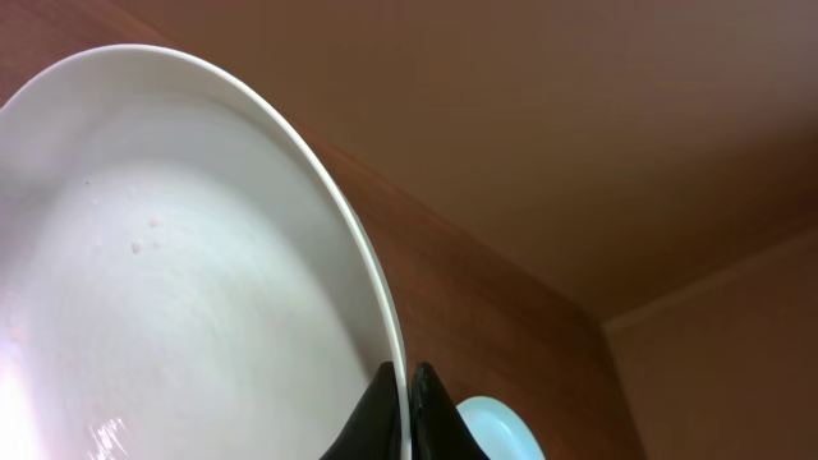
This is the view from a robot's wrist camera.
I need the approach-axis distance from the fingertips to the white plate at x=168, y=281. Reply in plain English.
Looks like 1.5 inches.

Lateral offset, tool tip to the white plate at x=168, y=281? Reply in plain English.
About 3.0 inches to the left.

